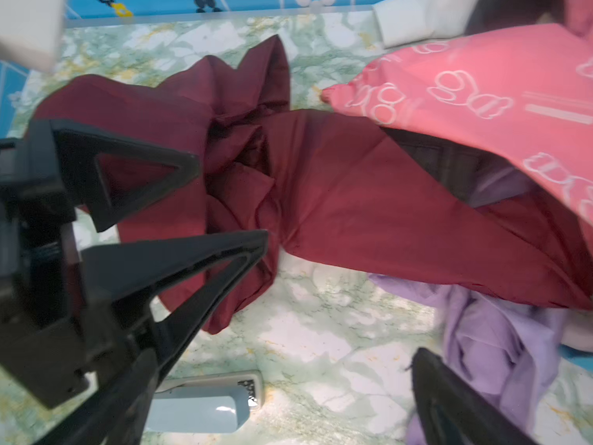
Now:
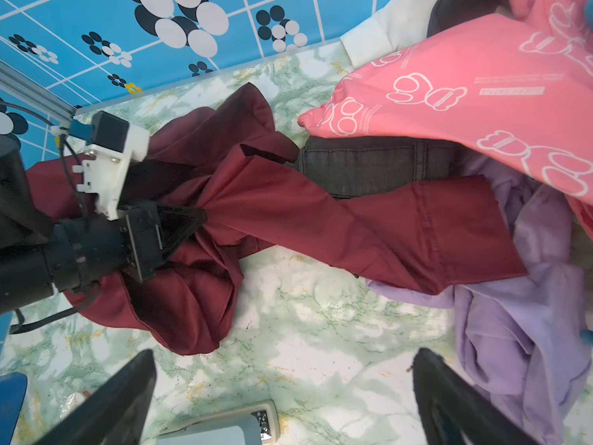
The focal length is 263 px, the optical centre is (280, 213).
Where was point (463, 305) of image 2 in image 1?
[457, 309]
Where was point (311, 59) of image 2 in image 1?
[339, 24]
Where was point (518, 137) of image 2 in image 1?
[561, 164]
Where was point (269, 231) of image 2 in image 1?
moved
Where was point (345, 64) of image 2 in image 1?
[374, 38]
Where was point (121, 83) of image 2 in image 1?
[108, 1]
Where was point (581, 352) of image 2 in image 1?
[555, 363]
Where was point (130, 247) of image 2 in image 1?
moved
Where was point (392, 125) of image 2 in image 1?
[435, 125]
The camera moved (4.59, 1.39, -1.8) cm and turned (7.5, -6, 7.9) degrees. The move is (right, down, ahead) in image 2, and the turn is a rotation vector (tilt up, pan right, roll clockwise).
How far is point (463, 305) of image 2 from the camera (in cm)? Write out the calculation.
Match in image 1: (457, 309)
Lens distortion: small
Without the rotation = (457, 309) rotated by (-7.5, 6, -7.9) degrees = (528, 329)
Shift in x = 528 − 463 = 65 px
Pixels from centre = 528 − 280 = 248 px
Depth = (focal length × move right − pixels from centre × move ahead) / shift = (263 × 4.59 − 248 × (-1.8)) / 65 = (1207.17 − (-446.4)) / 65 = 1653.57 / 65 = 25.4 cm
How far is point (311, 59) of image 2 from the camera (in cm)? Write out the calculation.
Match in image 1: (339, 24)
Lens distortion: small, but non-square pixels can throw off triangulation
Estimated depth ≈ 44.1 cm
